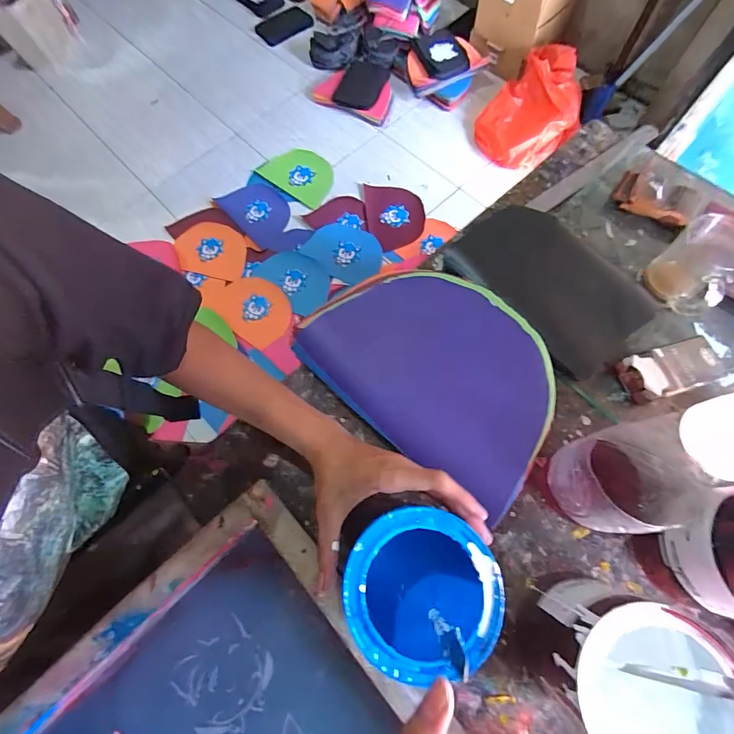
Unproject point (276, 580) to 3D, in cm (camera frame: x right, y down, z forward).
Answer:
(-9.3, 22.0, 39.1)

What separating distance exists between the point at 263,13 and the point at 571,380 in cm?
254.5

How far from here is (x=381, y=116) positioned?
1516 millimetres

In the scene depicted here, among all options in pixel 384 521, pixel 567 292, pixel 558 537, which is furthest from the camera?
pixel 567 292

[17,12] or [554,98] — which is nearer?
[554,98]

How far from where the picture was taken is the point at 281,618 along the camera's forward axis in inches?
14.99

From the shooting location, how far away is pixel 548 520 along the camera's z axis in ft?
1.323

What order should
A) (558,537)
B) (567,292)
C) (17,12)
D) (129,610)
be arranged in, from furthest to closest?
(17,12) → (567,292) → (558,537) → (129,610)

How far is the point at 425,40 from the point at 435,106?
0.940 ft

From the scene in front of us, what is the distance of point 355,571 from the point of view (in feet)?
0.897

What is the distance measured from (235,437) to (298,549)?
0.504 ft

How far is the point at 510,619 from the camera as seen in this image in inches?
14.74

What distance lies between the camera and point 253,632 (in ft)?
1.236

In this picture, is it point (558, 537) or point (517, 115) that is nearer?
point (558, 537)

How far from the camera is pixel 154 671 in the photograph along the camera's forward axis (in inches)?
14.50

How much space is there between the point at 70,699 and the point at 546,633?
45.3 cm

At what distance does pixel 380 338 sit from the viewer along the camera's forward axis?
517 mm

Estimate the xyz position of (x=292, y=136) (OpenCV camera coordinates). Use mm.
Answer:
(-302, -937, 1544)

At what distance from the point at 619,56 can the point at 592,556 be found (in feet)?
5.977

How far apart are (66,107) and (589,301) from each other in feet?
7.730

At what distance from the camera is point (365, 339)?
51.9 centimetres

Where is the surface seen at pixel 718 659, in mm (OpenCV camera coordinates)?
(233, 194, 251)

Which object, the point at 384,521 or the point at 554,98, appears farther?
the point at 554,98
